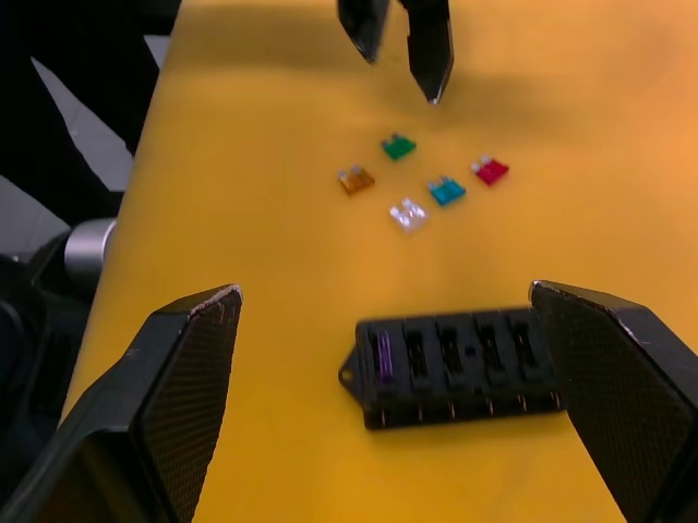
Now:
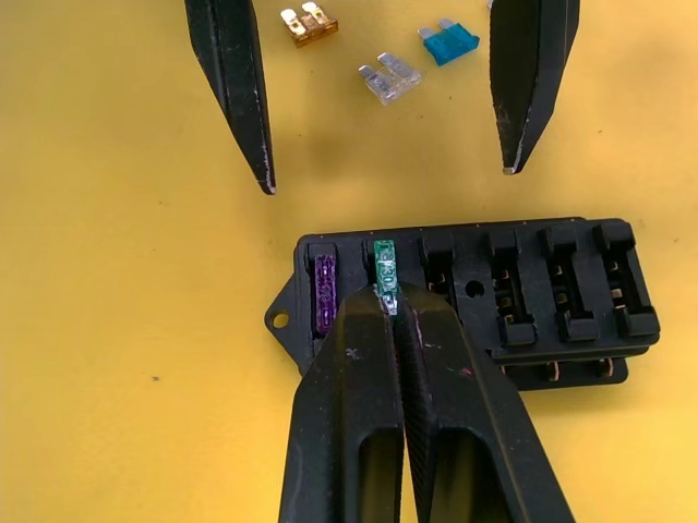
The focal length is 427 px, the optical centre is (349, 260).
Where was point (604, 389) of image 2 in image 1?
[560, 419]
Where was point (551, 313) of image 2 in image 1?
[516, 365]
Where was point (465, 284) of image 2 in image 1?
[463, 349]
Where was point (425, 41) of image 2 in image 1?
[431, 191]
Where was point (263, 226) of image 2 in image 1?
[332, 314]
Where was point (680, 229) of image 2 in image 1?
hidden
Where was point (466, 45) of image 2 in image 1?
[457, 193]
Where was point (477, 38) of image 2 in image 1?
[464, 189]
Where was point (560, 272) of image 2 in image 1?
[521, 341]
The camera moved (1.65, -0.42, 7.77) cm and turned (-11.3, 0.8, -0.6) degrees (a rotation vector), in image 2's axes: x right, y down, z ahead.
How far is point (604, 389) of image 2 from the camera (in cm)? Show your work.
Same point in image 1: (560, 419)
Lens distortion: small
Without the rotation = (560, 419) rotated by (11.3, -0.8, 0.6) degrees = (541, 330)
Disparity in x = 541 - 604 = -63 px
Pixels from centre = 541 - 349 = 192 px
Depth = (focal length * move right - pixels from centre * move ahead) / disparity = (427 * 1.65 - 192 * 7.77) / (-63) = (704.55 - 1491.84) / (-63) = -787.29 / (-63) = 12.5 cm
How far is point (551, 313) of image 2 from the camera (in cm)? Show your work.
Same point in image 1: (516, 365)
Lens distortion: small
Without the rotation = (516, 365) rotated by (11.3, -0.8, 0.6) degrees = (504, 280)
Disparity in x = 504 - 551 = -47 px
Pixels from centre = 504 - 349 = 155 px
Depth = (focal length * move right - pixels from centre * move ahead) / disparity = (427 * 1.65 - 155 * 7.77) / (-47) = (704.55 - 1204.35) / (-47) = -499.8 / (-47) = 10.6 cm
